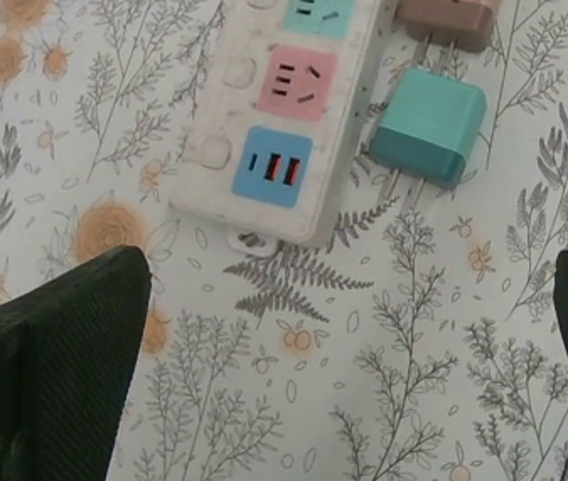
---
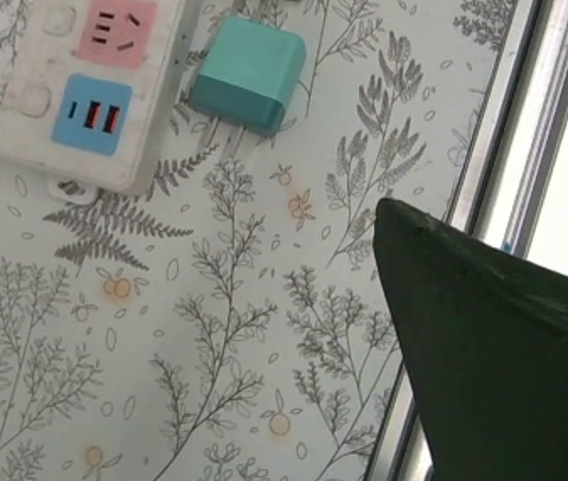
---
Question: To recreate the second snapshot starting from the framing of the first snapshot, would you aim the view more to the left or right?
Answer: right

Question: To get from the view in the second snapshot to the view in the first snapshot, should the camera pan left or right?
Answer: left

